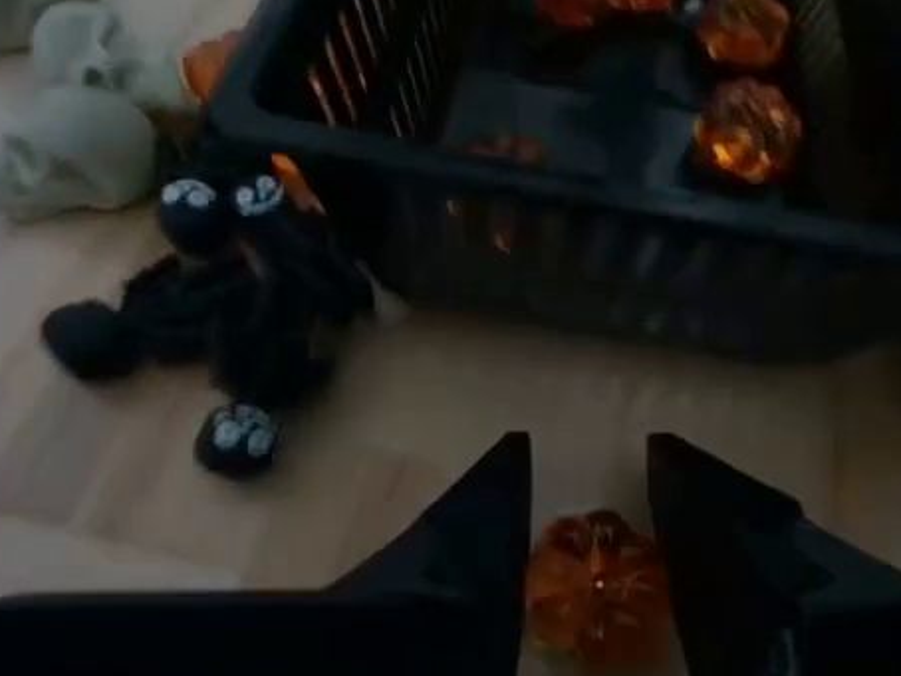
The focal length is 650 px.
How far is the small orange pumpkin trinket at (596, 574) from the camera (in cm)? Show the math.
Physical size: about 2.3 cm
Edges: (593, 512), (602, 665)
Apparent size = sqrt((602 - 593)^2 + (665 - 512)^2) = 153 px
Distance from the camera = focal length * physical size / apparent size = 650 * 2.3 / 153 = 9.8 cm
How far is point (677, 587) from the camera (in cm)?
9.2
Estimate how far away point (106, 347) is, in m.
0.108
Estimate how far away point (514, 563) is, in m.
0.077
